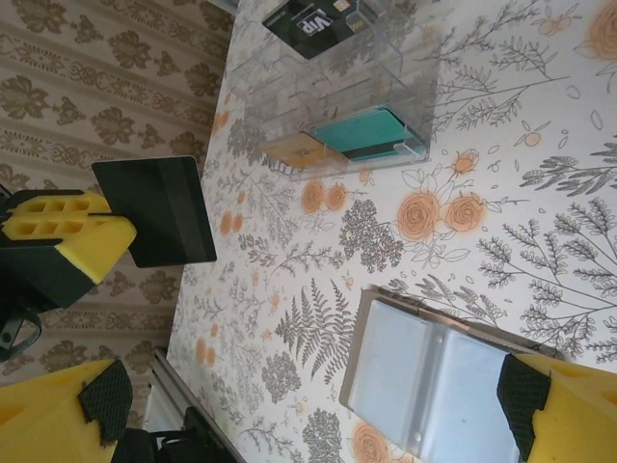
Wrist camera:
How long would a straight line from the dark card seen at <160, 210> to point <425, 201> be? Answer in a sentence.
The distance of the dark card seen at <160, 210> from point <425, 201> is about 19.9 cm.
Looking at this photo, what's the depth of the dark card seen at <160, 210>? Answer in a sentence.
The dark card seen at <160, 210> sits 22.1 cm from the camera.
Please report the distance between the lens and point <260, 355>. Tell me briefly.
The scene depth at point <260, 355> is 45.4 cm.
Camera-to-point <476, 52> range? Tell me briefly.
Point <476, 52> has a depth from the camera of 28.8 cm.
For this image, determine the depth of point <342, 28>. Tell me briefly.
Point <342, 28> has a depth from the camera of 29.4 cm.
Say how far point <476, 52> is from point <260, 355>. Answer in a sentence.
A straight line from point <476, 52> to point <260, 355> would be 38.2 cm long.
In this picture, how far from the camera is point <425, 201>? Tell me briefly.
The distance from the camera to point <425, 201> is 30.3 cm.
